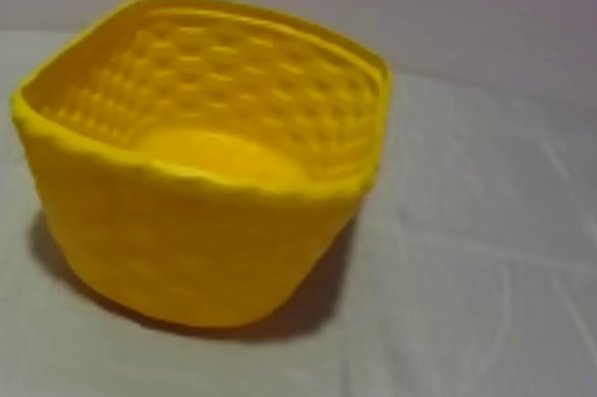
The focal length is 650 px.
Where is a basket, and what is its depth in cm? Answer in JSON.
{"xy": [202, 112], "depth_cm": 46.0}
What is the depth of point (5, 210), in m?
0.39
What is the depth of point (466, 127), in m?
0.56
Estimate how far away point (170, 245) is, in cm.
29.1
